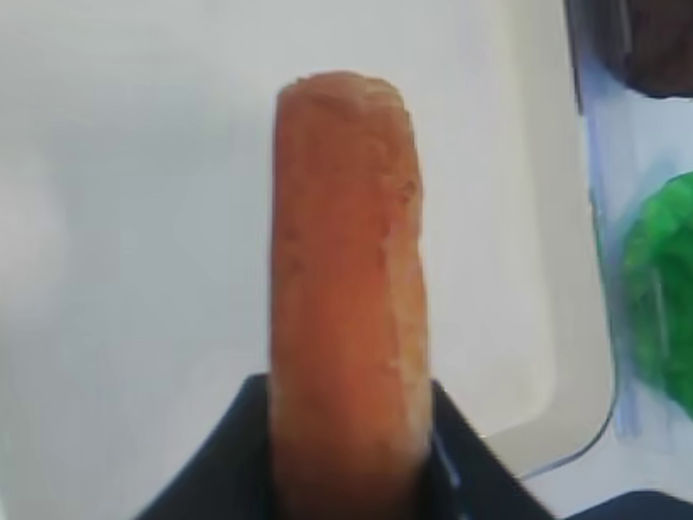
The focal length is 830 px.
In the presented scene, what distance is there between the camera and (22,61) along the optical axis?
0.262 metres

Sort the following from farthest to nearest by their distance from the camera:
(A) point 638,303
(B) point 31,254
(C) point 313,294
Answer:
1. (A) point 638,303
2. (B) point 31,254
3. (C) point 313,294

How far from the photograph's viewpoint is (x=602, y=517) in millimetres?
375

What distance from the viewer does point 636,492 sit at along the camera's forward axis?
38.2cm

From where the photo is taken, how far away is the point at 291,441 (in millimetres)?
89

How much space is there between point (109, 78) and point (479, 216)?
15.3cm

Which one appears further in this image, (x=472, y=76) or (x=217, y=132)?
(x=472, y=76)

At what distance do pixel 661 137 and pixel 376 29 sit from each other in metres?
0.146

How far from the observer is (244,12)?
0.949 feet

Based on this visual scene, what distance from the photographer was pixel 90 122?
0.890 ft

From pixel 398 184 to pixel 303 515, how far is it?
37 millimetres

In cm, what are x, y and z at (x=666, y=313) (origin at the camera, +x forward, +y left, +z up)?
(35.4, -13.5, -2.2)

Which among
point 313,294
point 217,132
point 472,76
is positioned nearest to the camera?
point 313,294

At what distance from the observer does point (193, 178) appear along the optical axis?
0.286 meters

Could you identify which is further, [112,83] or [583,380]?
[583,380]

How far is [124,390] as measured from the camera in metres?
0.282

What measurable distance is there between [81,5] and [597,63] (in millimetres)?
201

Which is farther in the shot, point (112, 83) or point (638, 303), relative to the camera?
point (638, 303)

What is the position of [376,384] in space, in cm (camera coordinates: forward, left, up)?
(8.7, -0.3, -1.3)

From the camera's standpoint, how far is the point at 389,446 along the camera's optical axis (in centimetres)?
8.8

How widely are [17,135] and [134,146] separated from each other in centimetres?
3.6

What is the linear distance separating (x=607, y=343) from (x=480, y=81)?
0.385 ft

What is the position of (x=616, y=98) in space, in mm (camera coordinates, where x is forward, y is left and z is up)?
(342, -111, 67)
